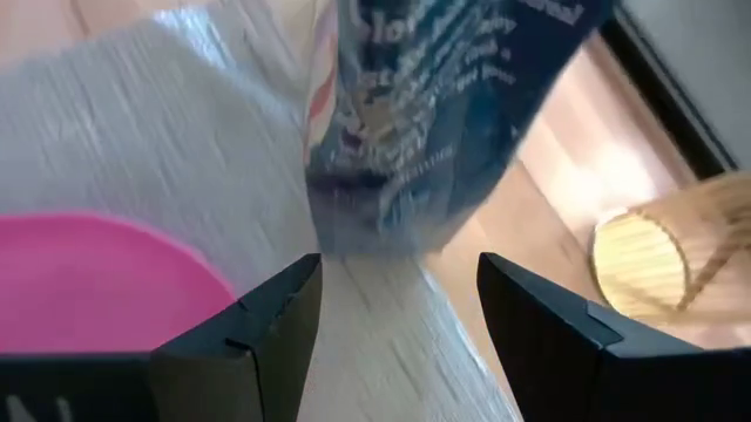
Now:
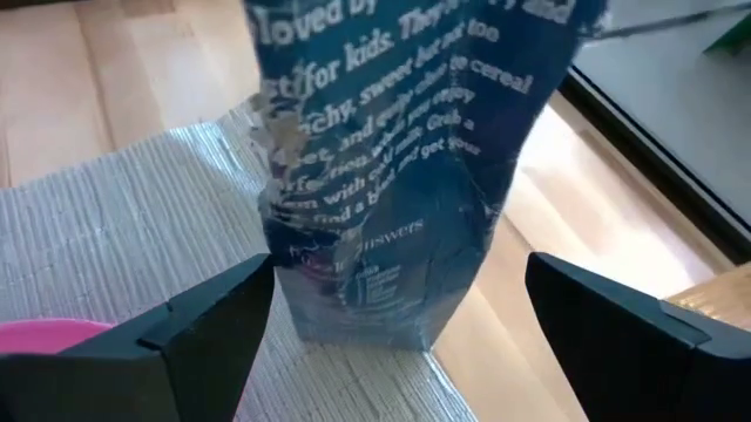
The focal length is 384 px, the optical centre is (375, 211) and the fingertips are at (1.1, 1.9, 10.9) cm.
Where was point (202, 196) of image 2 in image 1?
[196, 93]
